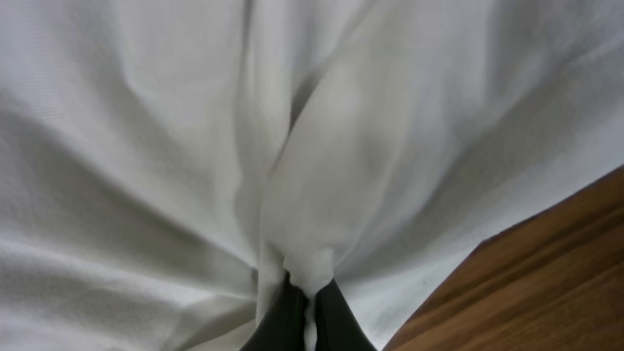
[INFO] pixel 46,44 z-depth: 7.1 centimetres
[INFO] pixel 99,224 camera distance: 8.8 centimetres
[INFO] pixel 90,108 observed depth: 7.8 centimetres
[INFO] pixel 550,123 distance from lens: 8.6 centimetres
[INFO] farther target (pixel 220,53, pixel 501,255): pixel 501,255
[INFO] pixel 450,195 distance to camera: 9.3 centimetres
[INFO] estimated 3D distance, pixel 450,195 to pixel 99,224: 10.1 centimetres
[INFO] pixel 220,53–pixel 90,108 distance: 3.6 centimetres
